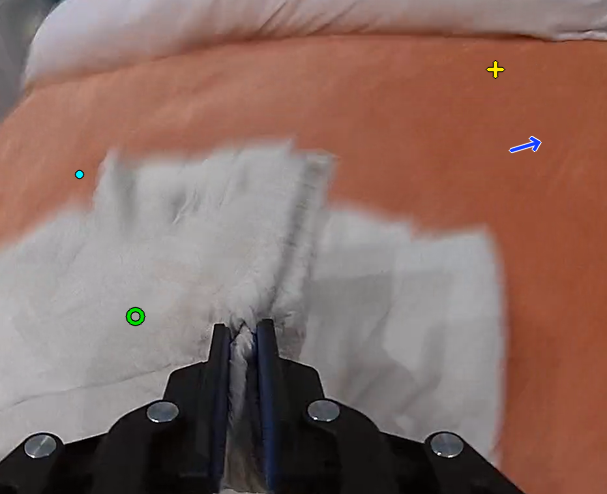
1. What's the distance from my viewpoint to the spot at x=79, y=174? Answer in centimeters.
47.4 centimeters.
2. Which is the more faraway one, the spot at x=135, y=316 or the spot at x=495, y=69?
The spot at x=495, y=69.
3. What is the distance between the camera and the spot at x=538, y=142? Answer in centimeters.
39.0 centimeters.
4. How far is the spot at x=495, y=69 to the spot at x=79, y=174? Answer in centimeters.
62.7 centimeters.
